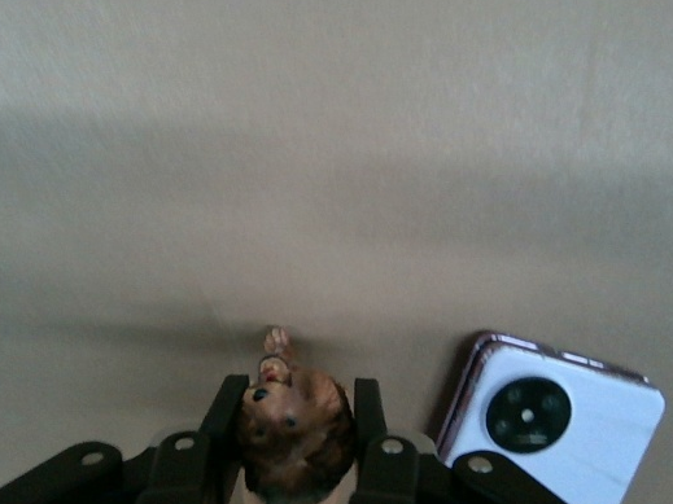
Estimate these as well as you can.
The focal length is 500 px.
Question: How much distance separates the camera from the lion statue at column 292, row 428?
Answer: 12.6 centimeters.

Question: How much distance separates the camera from point column 191, row 62?
Answer: 16.4 centimeters.

Question: How much distance separates the camera from point column 147, row 192?
Answer: 17.3 centimeters.

Question: How much distance separates the camera from point column 451, row 232?
Answer: 18.0 centimeters.

